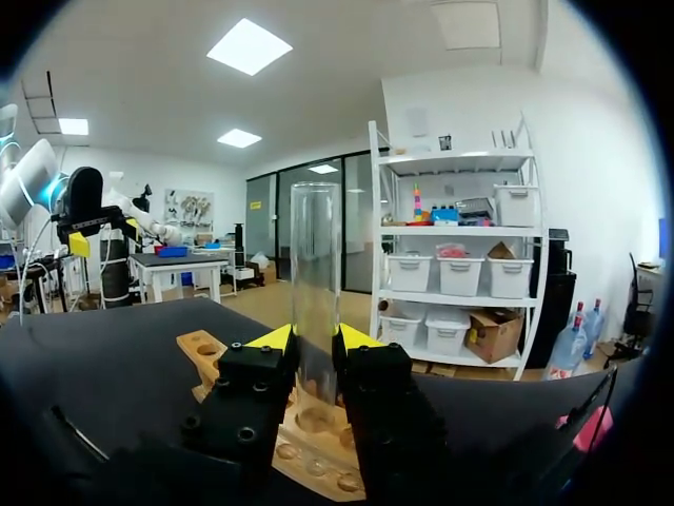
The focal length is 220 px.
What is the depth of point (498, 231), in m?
0.987
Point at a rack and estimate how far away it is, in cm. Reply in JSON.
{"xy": [478, 169], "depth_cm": 132.4}
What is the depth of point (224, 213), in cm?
511.7
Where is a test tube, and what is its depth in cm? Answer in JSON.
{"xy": [314, 200], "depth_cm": 9.5}
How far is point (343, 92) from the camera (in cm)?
221.5
